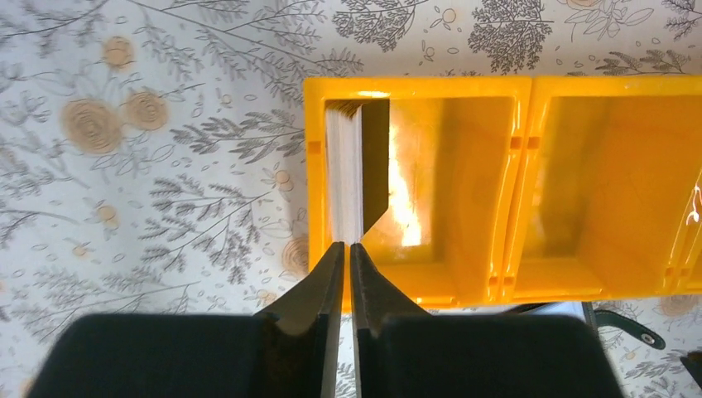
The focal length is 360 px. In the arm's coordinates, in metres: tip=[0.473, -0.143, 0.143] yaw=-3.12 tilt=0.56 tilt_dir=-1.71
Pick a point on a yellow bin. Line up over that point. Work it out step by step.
Yellow bin: pixel (605, 240)
Spot straight below the gripper: (337, 194)
Gap right in the picture ≈ 0.217 m
Gap up in the picture ≈ -0.053 m
Picture right, in the arm's axes = (cos(yaw), sin(yaw)) = (cos(-3.12), sin(-3.12)) = (-1.000, -0.022)
Picture up, in the arm's axes = (-sin(yaw), cos(yaw)) = (0.022, -1.000)
Move = gap right × picture right + gap up × picture up = 0.217 × (-1.000, -0.022) + (-0.053) × (0.022, -1.000) = (-0.218, 0.048) m
Target = tip + move = (0.473, -0.143) + (-0.218, 0.048) = (0.255, -0.095) m
Length of the move = √((-0.218)² + 0.048²) = 0.223 m
Lined up to begin with (within 0.02 m)? 0.223 ≥ 0.02, so no
